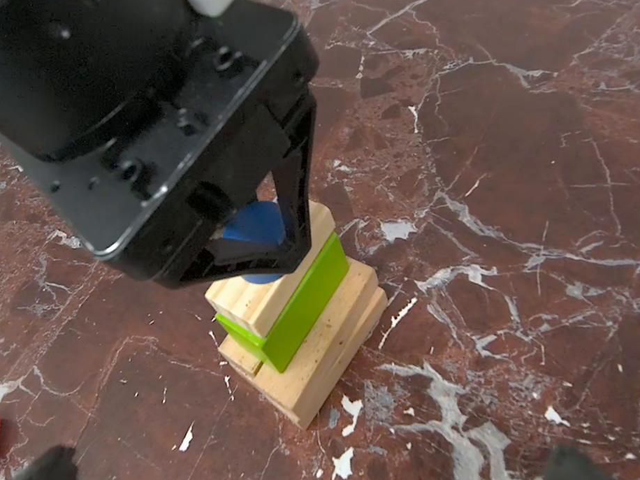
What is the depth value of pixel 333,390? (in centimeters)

Around 24.6 cm

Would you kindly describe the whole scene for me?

A stack of plain wood and green blocks stands on a reddish-brown surface with pale, vein-like markings. A black mechanical device reaches in from the upper left, and something blue is visible through its opening, by the top of the stack. Blurry dark shapes appear at the bottom corners.

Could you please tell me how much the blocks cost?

I'm sorry, but I can't tell their price from a photo.

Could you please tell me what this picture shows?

It shows a black gripper-like device above a small stack of wooden blocks, one of them bright green, on a reddish-brown marbled surface.

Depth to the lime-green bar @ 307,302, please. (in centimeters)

Around 22.2 cm

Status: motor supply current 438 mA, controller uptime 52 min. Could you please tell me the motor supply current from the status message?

It is 438 mA.

